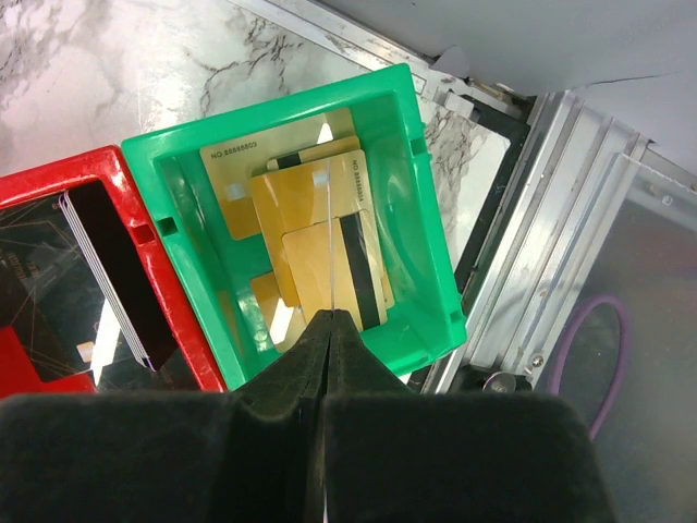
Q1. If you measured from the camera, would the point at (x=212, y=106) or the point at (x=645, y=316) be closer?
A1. point at (x=212, y=106)

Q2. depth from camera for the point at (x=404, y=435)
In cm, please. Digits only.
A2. 3

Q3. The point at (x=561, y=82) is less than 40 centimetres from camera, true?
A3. yep

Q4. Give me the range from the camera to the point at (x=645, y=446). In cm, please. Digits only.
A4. 42

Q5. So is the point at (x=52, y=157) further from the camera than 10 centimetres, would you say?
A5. yep

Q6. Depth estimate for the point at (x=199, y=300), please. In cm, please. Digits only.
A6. 18

